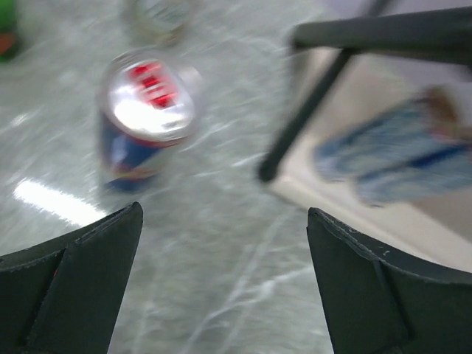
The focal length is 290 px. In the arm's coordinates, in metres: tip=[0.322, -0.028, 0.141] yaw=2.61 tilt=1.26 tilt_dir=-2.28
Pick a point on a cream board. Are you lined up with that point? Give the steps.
Cream board: pixel (431, 228)
Spot straight below the gripper: (160, 240)
Error right in the image ≈ 0.371 m
Error up in the image ≈ 0.037 m
Image right, in the arm's axes = (cos(yaw), sin(yaw)) = (cos(2.61), sin(2.61)) = (-0.862, 0.507)
Image up, in the arm's axes = (-sin(yaw), cos(yaw)) = (-0.507, -0.862)
Move = error right × image right + error up × image up = 0.371 × (-0.862, 0.507) + 0.037 × (-0.507, -0.862) = (-0.339, 0.156) m
New position = tip + move = (0.322, -0.028) + (-0.339, 0.156) = (-0.017, 0.128) m
Length of the move = √((-0.339)² + 0.156²) = 0.373 m
Lined up (within 0.02 m)? 0.373 ≥ 0.02, so no
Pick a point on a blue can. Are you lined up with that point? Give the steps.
Blue can: pixel (150, 97)
Spot straight below the gripper: (160, 240)
Error right in the image ≈ -0.045 m
Error up in the image ≈ 0.053 m
Image right, in the arm's axes = (cos(yaw), sin(yaw)) = (cos(2.61), sin(2.61)) = (-0.862, 0.507)
Image up, in the arm's axes = (-sin(yaw), cos(yaw)) = (-0.507, -0.862)
Move = error right × image right + error up × image up = -0.045 × (-0.862, 0.507) + 0.053 × (-0.507, -0.862) = (0.012, -0.069) m
New position = tip + move = (0.322, -0.028) + (0.012, -0.069) = (0.334, -0.097) m
Length of the move = √(0.012² + (-0.069)²) = 0.070 m
Lined up (within 0.02 m)? 0.070 ≥ 0.02, so no
